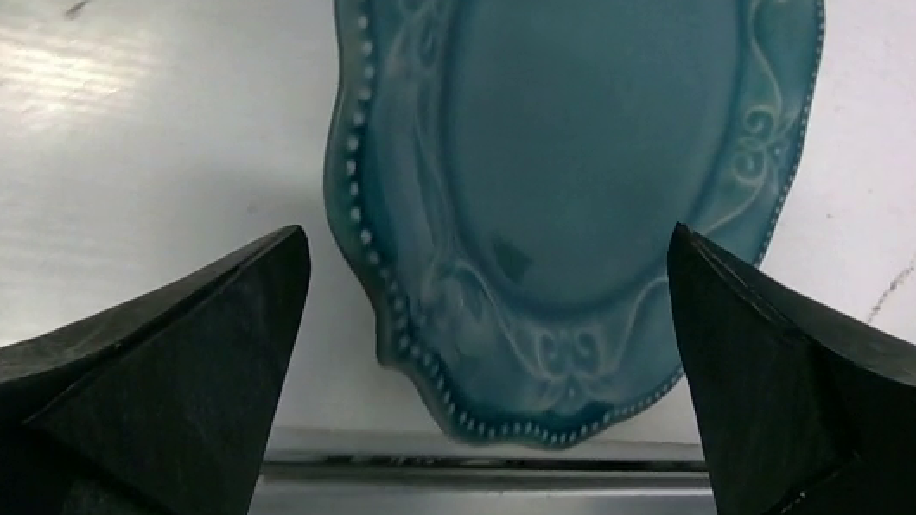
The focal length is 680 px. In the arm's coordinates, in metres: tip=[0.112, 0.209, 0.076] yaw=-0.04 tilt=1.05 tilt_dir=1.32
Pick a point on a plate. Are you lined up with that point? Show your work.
Plate: pixel (578, 47)
Spot straight below the gripper: (419, 252)
Offset right in the image ≈ 0.032 m
Offset up in the image ≈ 0.054 m
Image right, in the arm's axes = (cos(yaw), sin(yaw)) = (cos(-0.04), sin(-0.04)) = (0.999, -0.040)
Image up, in the arm's axes = (-sin(yaw), cos(yaw)) = (0.040, 0.999)
Move = offset right * image right + offset up * image up = 0.032 * (0.999, -0.040) + 0.054 * (0.040, 0.999) = (0.034, 0.053) m
New position = tip + move = (0.112, 0.209) + (0.034, 0.053) = (0.146, 0.262) m
Length of the move = sqrt(0.034^2 + 0.053^2) = 0.063 m
Lined up (within 0.02 m)? 0.063 >= 0.02, so no
